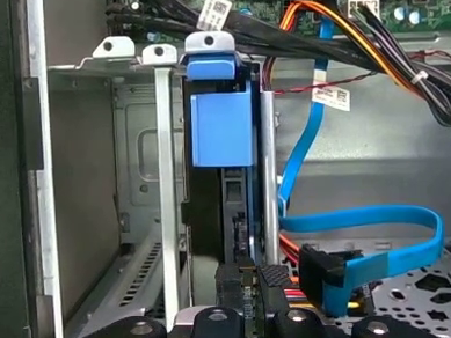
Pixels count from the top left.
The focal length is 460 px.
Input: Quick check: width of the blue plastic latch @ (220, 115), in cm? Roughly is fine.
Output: 2 cm
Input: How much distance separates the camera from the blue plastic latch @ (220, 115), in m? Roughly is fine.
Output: 0.16 m
